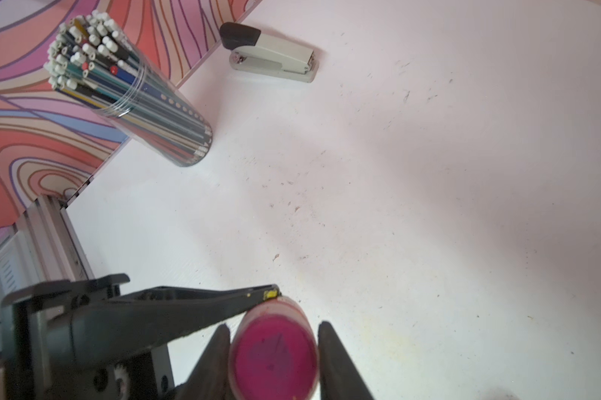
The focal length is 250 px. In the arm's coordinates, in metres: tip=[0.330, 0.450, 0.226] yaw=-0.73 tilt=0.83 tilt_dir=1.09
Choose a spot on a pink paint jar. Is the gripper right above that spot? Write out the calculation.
Pink paint jar: pixel (274, 371)
Going straight down, the gripper lands at: (278, 337)
Offset right in the image ≈ 0.002 m
Offset up in the image ≈ -0.008 m
Image right, in the arm's axes = (cos(yaw), sin(yaw)) = (cos(-0.73), sin(-0.73)) = (0.745, -0.667)
Image up, in the arm's axes = (-sin(yaw), cos(yaw)) = (0.667, 0.745)
Move = offset right * image right + offset up * image up = 0.002 * (0.745, -0.667) + (-0.008) * (0.667, 0.745) = (-0.004, -0.007) m
Target = tip + move = (0.330, 0.450) + (-0.004, -0.007) = (0.326, 0.443) m
Length of the move = sqrt((-0.004)^2 + (-0.007)^2) = 0.008 m
Lined up (within 0.02 m)? 0.008 < 0.02, so yes
